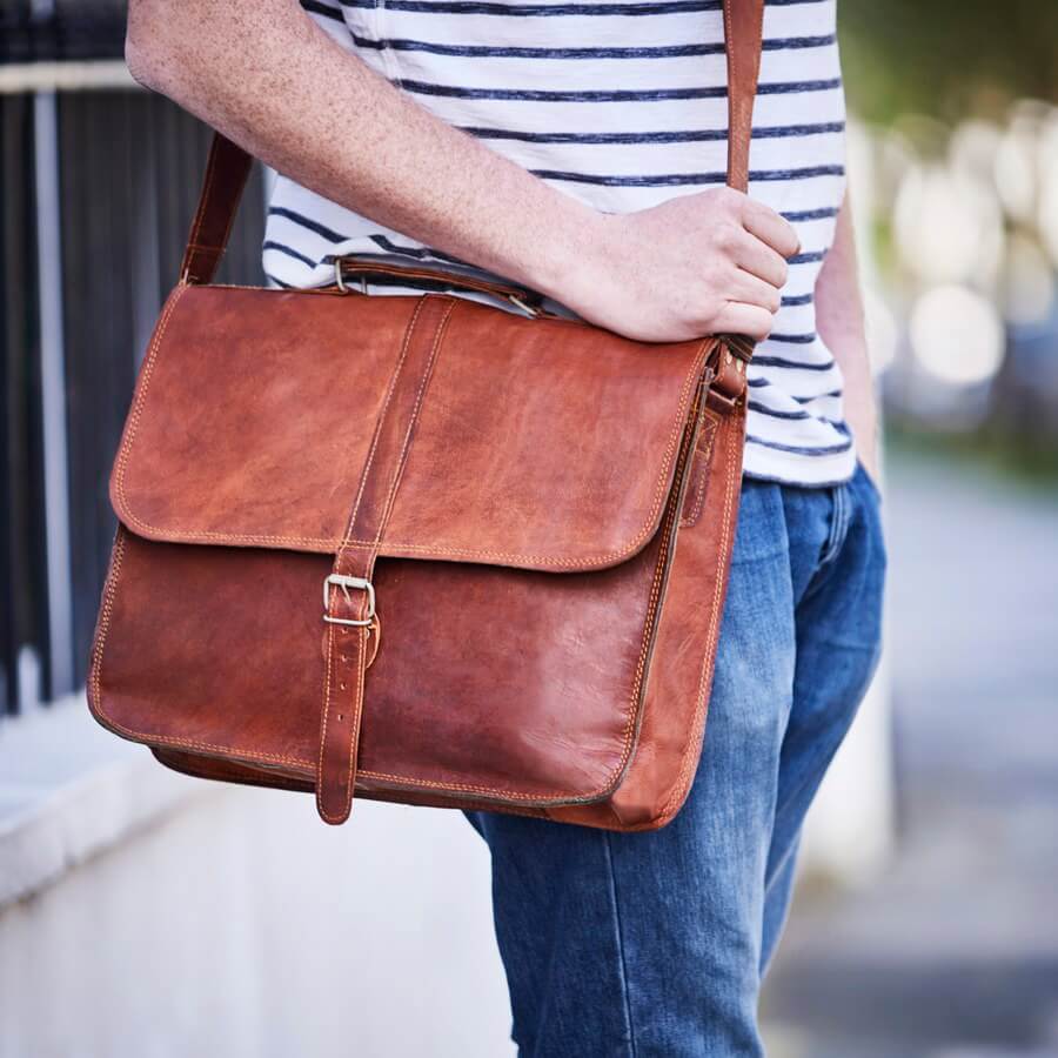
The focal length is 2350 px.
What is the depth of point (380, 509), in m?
1.379
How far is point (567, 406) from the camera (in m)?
1.384
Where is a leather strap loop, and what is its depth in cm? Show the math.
Pixel: (362, 561)
Endpoints: (320, 815), (422, 300)
Size in the image = √((422 - 320)² + (815 - 300)²) = 525 px
Physical size ≈ 30.8 cm
Distance = focal length × physical size / size in the image = 2350 × 30.8 / 525 = 137.9 cm
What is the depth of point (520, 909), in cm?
145.3
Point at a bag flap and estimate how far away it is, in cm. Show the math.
Pixel: (473, 440)
Endpoints: (129, 416), (680, 440)
Size in the image = √((680 - 129)² + (440 - 416)²) = 552 px
Physical size ≈ 33.0 cm
Distance = focal length × physical size / size in the image = 2350 × 33.0 / 552 = 140.5 cm
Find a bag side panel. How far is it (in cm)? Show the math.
Pixel: (682, 648)
Endpoints: (636, 828), (742, 408)
Size in the image = √((742 - 636)² + (828 - 408)²) = 433 px
Physical size ≈ 25.2 cm
Distance = focal length × physical size / size in the image = 2350 × 25.2 / 433 = 136.8 cm
